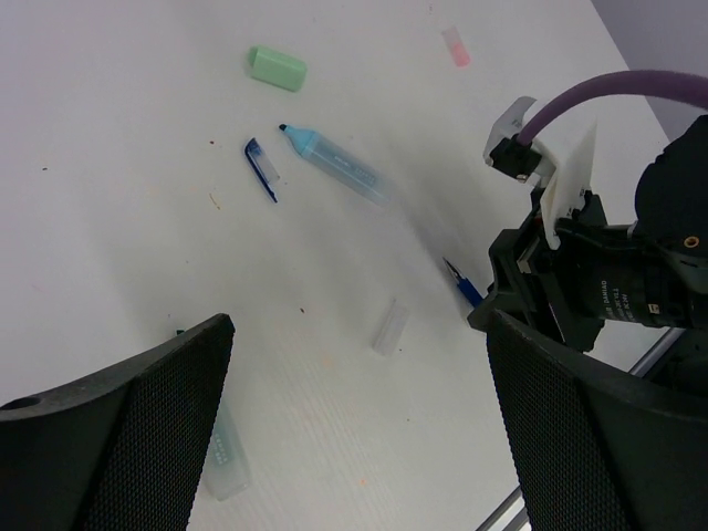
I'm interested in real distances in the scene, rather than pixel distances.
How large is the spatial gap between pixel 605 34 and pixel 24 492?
28.39 inches

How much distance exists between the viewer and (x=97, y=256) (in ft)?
0.863

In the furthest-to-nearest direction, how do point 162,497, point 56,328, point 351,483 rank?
point 351,483 > point 56,328 > point 162,497

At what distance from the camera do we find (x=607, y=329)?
43.3 cm

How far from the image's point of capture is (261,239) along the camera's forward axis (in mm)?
308

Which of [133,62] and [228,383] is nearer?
[228,383]

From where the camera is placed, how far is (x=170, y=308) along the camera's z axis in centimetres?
27.3

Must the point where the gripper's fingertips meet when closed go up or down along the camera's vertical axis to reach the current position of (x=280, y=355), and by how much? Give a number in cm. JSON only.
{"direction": "down", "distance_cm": 4.1}

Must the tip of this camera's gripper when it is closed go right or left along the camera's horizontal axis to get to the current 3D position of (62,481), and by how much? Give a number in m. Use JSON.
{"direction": "left", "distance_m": 0.044}

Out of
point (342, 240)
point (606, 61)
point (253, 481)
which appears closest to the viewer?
point (253, 481)

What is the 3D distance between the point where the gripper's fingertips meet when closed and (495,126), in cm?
14.4

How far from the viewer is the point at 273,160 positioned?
0.327 meters

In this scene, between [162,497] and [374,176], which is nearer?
[162,497]

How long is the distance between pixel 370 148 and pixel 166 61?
0.166m

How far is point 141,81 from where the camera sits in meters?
0.300

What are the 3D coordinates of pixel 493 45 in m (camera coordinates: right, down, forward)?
(0.145, -0.241, 0.468)

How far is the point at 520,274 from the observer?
0.257 m

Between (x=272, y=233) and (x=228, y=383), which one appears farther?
(x=272, y=233)

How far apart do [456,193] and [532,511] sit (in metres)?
0.315

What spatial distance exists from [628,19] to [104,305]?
736mm

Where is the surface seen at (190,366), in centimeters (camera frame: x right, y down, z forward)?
(-4.5, 2.6, 11.3)

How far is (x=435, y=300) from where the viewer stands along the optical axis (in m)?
0.356

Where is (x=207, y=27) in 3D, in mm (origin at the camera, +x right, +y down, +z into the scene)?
(-118, -186, 332)

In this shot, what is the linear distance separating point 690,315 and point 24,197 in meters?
0.369

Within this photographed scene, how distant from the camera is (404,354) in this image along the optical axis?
1.089ft

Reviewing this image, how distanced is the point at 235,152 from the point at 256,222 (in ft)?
0.183

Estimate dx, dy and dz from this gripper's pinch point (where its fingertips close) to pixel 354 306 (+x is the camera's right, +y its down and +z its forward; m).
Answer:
(-0.003, 0.011, 0.176)
